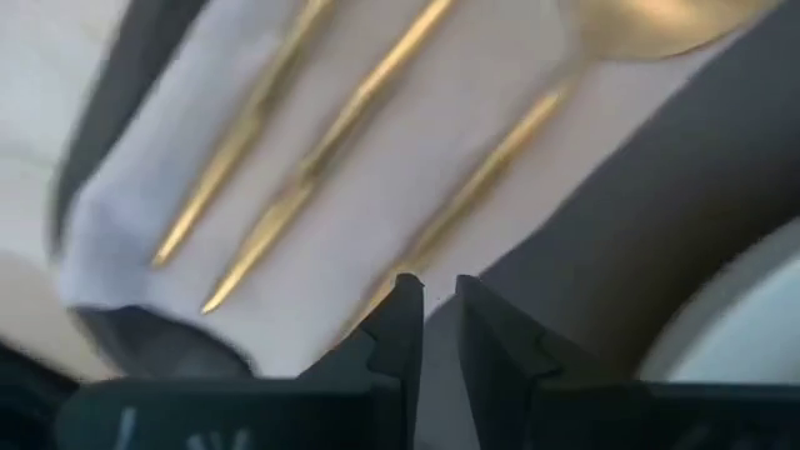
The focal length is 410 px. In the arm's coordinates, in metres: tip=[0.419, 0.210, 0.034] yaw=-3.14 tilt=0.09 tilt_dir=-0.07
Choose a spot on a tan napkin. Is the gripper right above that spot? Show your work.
Tan napkin: at (374, 163)
Going straight down, the gripper lands at: (439, 250)
Error right in the image: about -0.022 m
Error up in the image: about 0.030 m
Image right, in the arm's axes = (cos(yaw), sin(yaw)) = (cos(-3.14), sin(-3.14)) = (-1.000, -0.002)
Image up, in the arm's axes = (-sin(yaw), cos(yaw)) = (0.002, -1.000)
Move = error right * image right + error up * image up = -0.022 * (-1.000, -0.002) + 0.030 * (0.002, -1.000) = (0.022, -0.030) m
Target = tip + move = (0.419, 0.210) + (0.022, -0.030) = (0.441, 0.180) m
Distance to move = sqrt(0.022^2 + (-0.030)^2) = 0.037 m
Lined up (within 0.02 m)? 0.037 >= 0.02, so no
